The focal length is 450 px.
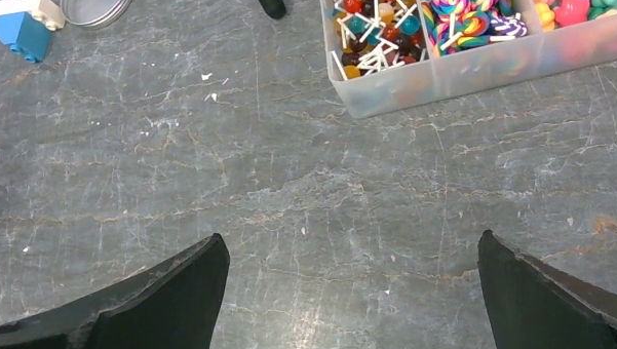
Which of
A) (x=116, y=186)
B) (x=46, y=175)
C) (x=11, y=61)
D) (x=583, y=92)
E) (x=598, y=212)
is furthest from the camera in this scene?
(x=11, y=61)

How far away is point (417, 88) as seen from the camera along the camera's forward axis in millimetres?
322

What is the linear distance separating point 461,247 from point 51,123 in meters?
0.415

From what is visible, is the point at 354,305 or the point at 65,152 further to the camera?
the point at 65,152

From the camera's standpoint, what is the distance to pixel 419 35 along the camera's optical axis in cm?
34.3

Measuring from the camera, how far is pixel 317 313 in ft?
1.042

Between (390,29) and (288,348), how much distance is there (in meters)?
0.250

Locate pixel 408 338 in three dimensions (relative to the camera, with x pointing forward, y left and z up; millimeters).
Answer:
(290, -68, -111)

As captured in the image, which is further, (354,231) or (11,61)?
(11,61)

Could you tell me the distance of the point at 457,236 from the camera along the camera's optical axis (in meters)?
0.302

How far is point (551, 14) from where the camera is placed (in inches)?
11.55

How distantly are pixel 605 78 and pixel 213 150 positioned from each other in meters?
0.316

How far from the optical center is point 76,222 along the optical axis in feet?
1.380

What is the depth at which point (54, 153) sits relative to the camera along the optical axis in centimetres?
45.9

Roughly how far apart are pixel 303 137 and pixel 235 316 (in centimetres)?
15.1

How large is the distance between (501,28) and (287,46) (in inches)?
7.37

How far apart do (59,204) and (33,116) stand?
0.114 m

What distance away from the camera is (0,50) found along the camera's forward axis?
1.775 ft

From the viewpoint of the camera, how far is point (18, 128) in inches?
19.18

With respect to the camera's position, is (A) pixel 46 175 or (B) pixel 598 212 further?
(A) pixel 46 175

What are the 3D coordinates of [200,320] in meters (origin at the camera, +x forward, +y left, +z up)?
(0.126, 0.030, -0.041)

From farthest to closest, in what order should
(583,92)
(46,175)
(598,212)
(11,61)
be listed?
1. (11,61)
2. (46,175)
3. (583,92)
4. (598,212)

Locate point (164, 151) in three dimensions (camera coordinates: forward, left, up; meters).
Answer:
(0.415, 0.127, 0.020)
